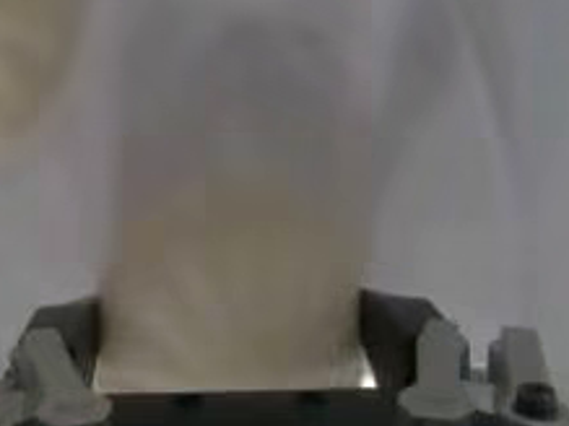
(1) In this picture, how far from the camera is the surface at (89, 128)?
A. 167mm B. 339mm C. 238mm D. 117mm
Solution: C.
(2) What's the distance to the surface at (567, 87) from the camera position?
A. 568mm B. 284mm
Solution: B.
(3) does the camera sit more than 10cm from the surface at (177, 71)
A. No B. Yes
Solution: B.
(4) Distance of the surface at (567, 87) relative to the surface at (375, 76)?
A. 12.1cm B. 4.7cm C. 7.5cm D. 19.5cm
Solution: C.
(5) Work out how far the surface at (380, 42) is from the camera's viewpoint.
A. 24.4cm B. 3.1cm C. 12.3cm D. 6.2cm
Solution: A.
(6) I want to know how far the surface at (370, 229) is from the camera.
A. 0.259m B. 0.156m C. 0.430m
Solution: A.
